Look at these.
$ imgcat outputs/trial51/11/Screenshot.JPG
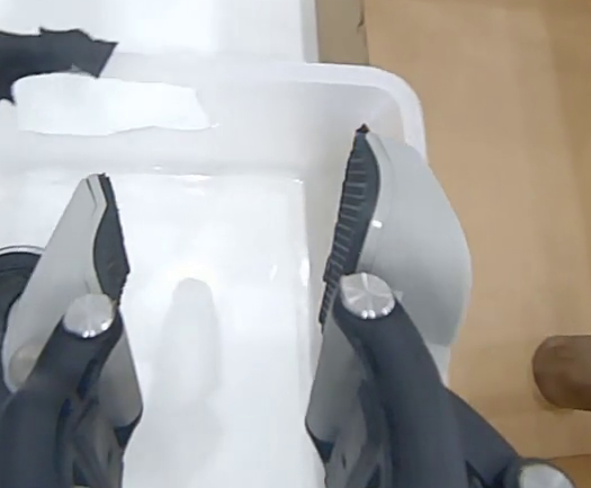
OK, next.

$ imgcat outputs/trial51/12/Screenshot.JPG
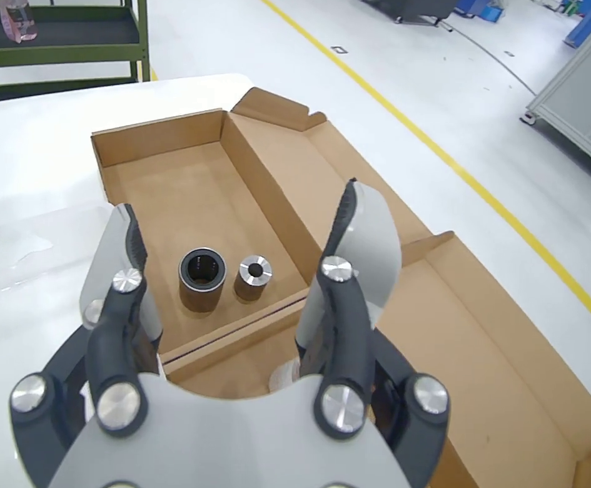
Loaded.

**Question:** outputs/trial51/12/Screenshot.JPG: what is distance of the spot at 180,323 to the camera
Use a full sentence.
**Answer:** Seen from the camera, the spot at 180,323 lies at a depth of 341 millimeters.

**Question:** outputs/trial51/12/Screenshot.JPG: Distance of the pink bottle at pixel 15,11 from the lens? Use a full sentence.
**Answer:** From the lens, the pink bottle at pixel 15,11 is about 687 millimeters away.

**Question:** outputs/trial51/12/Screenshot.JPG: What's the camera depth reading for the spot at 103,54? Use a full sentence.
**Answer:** The camera is separated from the spot at 103,54 by 782 millimeters.

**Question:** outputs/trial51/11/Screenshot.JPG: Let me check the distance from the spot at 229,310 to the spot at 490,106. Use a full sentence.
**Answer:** The spot at 229,310 and the spot at 490,106 sit about 195 millimeters from each other.

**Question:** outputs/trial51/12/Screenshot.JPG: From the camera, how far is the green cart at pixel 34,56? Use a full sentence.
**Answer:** The camera is separated from the green cart at pixel 34,56 by 683 millimeters.

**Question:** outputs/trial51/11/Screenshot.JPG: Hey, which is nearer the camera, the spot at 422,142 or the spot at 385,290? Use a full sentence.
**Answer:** In the depth comparison of the spot at 422,142 and the spot at 385,290, the closer one is the spot at 385,290.

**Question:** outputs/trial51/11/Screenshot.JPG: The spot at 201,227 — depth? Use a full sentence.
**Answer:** The distance between the lens and the spot at 201,227 is 268 millimeters.

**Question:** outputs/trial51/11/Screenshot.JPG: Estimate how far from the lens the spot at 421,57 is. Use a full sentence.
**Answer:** The z-distance from the camera to the spot at 421,57 is 313 millimeters.

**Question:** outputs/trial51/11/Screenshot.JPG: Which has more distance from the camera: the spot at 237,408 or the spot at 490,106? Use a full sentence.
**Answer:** Checking the spot at 490,106 against the spot at 237,408, the farther from the camera turns out to be the spot at 490,106.

